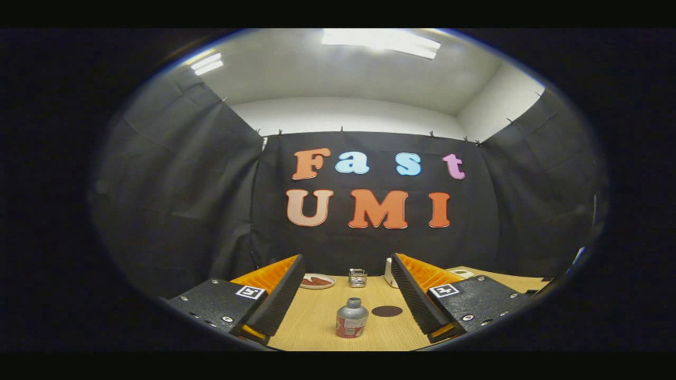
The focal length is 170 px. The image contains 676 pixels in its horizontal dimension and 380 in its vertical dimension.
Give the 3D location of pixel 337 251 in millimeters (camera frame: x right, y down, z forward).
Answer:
(-24, 362, 959)

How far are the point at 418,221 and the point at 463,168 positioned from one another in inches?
23.23

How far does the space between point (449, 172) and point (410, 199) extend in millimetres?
381

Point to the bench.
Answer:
[316, 316]

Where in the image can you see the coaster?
(386, 311)

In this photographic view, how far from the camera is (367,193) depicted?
101.2 centimetres

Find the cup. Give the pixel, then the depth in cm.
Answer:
(357, 277), 71.3 cm

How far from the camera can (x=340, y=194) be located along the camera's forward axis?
1.024m

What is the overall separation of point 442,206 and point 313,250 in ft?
2.806

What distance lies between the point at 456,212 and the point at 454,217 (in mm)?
37

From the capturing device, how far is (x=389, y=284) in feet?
2.294

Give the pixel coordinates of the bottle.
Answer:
[351, 317]

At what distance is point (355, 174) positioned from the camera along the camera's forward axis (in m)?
1.041

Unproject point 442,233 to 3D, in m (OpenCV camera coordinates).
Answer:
(0.623, 0.260, 0.924)

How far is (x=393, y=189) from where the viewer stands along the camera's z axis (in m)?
1.008

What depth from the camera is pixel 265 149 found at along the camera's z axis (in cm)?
108.7

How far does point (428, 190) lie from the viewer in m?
0.991

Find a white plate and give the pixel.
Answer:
(318,281)

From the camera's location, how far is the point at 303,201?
102.7 cm
